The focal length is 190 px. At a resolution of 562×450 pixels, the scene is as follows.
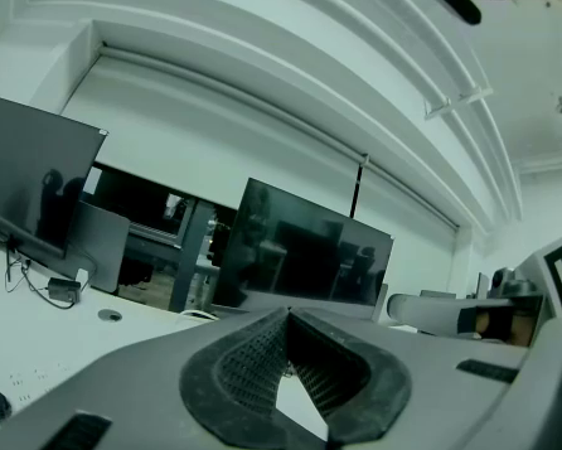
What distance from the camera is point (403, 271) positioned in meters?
1.375

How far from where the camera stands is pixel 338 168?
1.108 meters

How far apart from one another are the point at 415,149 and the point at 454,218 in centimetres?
117.3

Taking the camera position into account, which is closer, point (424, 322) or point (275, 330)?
point (275, 330)

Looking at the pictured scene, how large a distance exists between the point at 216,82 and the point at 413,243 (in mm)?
1818

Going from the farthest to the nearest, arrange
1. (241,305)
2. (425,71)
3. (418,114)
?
(418,114), (425,71), (241,305)

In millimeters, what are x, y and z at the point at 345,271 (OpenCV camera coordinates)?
(215, 156, 607)

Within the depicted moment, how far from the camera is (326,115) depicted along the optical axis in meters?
0.904

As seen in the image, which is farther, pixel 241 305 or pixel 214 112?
pixel 214 112

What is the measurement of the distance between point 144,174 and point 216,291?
0.634 metres

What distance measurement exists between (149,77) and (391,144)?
139.8 cm

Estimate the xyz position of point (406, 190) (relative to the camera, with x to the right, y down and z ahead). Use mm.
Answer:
(1005, -267, 1349)

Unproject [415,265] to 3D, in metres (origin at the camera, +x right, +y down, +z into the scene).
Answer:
(1.166, 0.361, 1.446)

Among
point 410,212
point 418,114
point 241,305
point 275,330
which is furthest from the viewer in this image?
point 410,212

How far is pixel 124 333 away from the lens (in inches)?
13.37

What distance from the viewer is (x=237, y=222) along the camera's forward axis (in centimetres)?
46.5

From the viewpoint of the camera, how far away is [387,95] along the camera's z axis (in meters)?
0.858

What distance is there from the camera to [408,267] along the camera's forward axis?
1405mm

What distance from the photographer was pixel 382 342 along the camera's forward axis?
2.50 inches

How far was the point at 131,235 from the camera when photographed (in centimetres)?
75.1

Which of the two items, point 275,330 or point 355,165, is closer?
point 275,330

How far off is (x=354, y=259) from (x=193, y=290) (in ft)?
2.353

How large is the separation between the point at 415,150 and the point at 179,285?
1.676m
